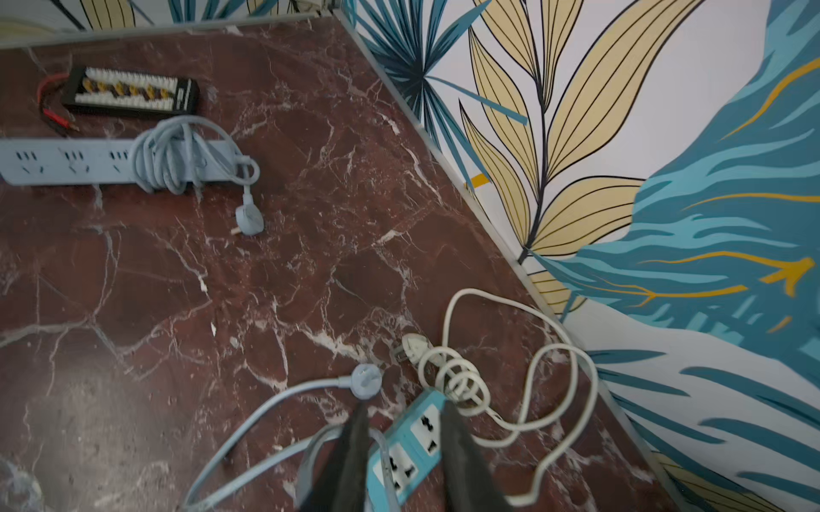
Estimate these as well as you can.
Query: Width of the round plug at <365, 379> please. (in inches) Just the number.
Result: 1.5
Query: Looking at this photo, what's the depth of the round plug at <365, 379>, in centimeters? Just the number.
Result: 33.3
